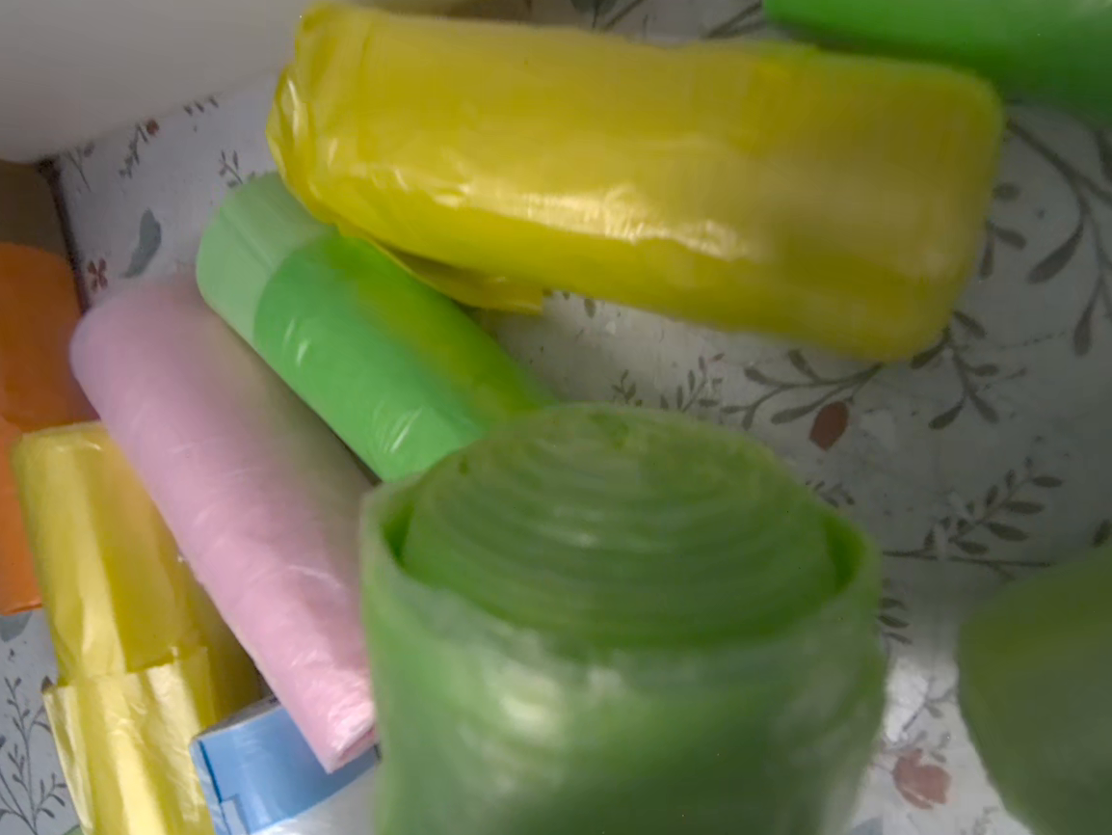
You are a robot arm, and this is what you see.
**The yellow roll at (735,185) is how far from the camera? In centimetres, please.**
11.4 cm from the camera.

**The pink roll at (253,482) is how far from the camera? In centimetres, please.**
16.6 cm from the camera.

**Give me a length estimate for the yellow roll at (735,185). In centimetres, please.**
Approximately 14.5 cm.

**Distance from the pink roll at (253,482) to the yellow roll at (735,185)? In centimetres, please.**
13.3 cm or so.

